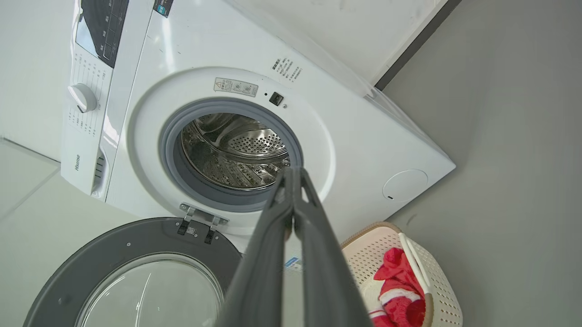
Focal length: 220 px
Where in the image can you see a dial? [84, 96]
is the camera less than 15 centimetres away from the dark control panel no
